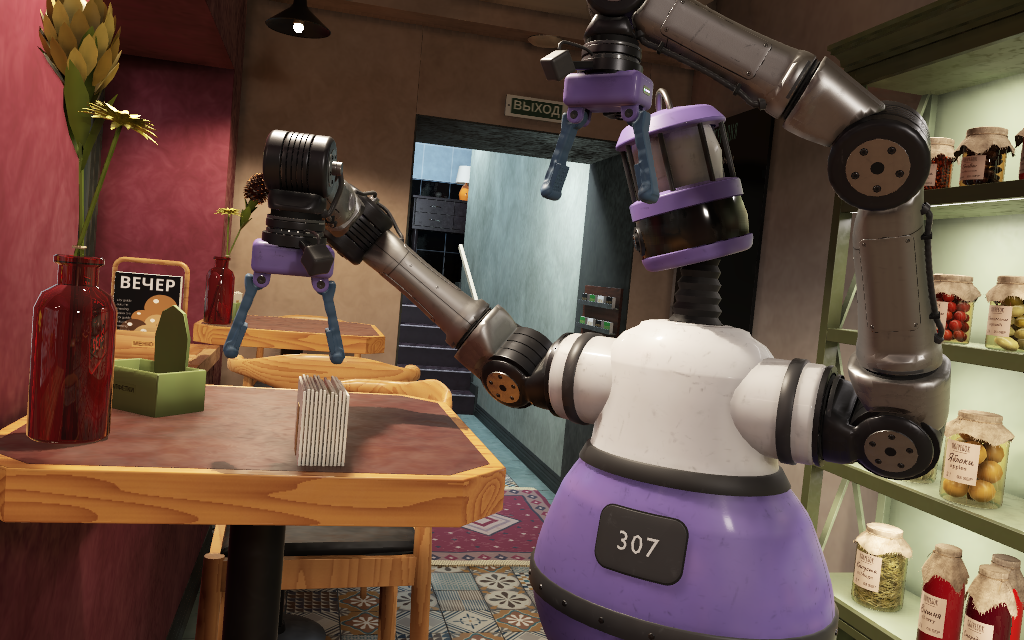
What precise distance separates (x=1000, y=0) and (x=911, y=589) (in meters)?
1.60

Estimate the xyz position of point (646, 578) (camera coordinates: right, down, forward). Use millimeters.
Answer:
(163, 314, 982)

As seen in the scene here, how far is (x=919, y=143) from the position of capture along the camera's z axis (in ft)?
2.52

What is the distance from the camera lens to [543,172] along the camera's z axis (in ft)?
19.78

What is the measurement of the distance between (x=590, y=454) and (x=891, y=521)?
1780 millimetres

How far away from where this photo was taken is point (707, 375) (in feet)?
3.27

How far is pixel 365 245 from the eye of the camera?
118.7 cm

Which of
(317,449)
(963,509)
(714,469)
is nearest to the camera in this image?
(317,449)

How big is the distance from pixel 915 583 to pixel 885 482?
47.9cm

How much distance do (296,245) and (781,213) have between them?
2677 mm

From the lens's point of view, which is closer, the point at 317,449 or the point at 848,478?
the point at 317,449

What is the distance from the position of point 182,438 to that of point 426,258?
31.735 feet

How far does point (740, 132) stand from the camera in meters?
3.52

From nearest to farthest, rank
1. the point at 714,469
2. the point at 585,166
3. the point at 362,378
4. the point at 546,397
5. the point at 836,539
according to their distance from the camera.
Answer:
the point at 714,469, the point at 546,397, the point at 362,378, the point at 836,539, the point at 585,166

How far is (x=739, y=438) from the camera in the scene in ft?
3.26

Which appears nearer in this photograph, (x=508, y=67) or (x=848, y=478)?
(x=848, y=478)

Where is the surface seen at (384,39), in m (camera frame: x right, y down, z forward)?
(-0.580, -1.276, 3.680)

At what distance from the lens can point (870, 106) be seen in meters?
0.79

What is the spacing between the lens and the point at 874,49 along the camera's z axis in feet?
7.30

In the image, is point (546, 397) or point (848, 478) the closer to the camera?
point (546, 397)

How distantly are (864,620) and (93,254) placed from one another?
2940 millimetres

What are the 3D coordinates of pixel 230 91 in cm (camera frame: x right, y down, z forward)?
(-112.9, -91.6, 324.2)

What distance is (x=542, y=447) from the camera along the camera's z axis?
5.53 metres
